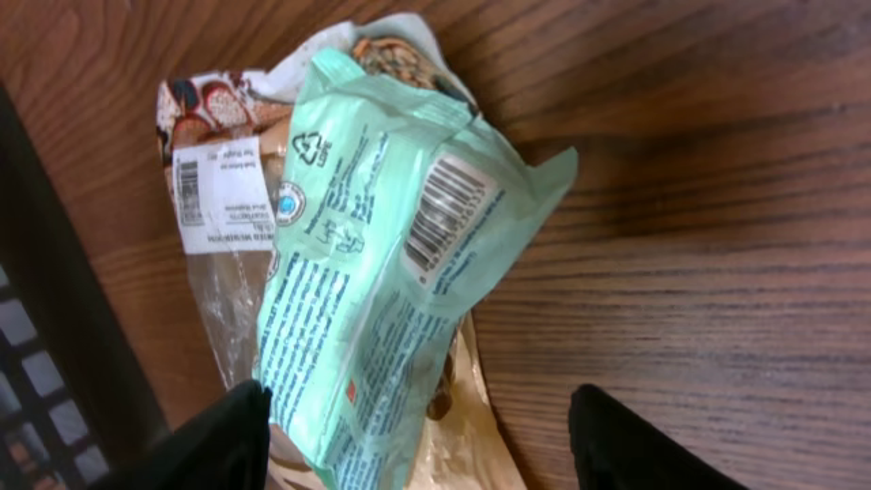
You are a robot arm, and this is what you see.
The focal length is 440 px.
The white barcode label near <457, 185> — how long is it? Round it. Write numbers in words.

Three centimetres

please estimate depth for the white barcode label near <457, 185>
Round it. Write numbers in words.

Ten centimetres

